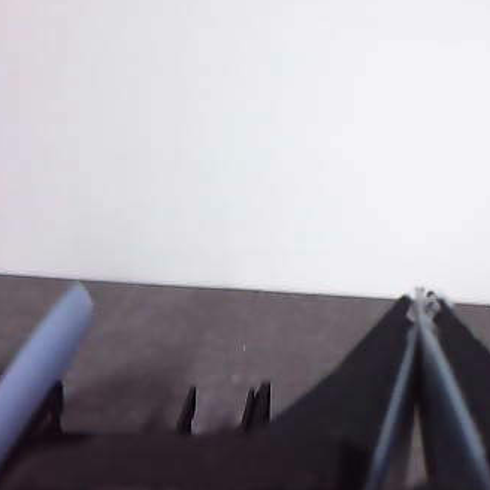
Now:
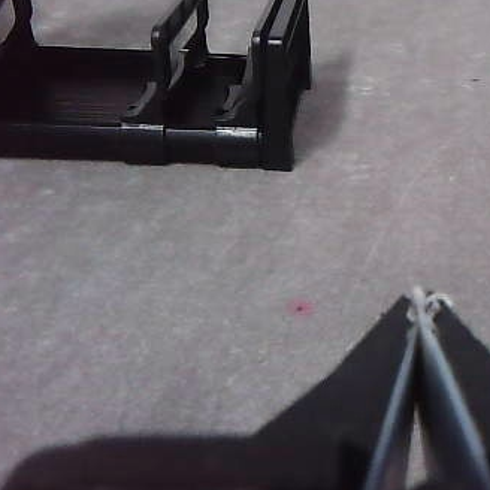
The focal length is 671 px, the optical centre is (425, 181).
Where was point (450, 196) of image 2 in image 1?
out of view
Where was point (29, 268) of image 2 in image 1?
out of view
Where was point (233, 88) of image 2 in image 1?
hidden
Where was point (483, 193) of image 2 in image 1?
out of view
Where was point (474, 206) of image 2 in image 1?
out of view
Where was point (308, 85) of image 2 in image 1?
hidden
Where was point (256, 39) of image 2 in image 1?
hidden
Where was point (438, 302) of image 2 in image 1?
on the gripper
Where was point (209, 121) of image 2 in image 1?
out of view
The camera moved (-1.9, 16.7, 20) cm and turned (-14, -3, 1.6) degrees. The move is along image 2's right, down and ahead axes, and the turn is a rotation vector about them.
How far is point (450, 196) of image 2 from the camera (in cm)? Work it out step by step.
Same point in image 1: out of view, so can't triangulate
Estimated depth ≈ 37.2 cm
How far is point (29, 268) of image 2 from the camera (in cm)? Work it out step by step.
Same point in image 1: out of view, so can't triangulate
Estimated depth ≈ 30.3 cm
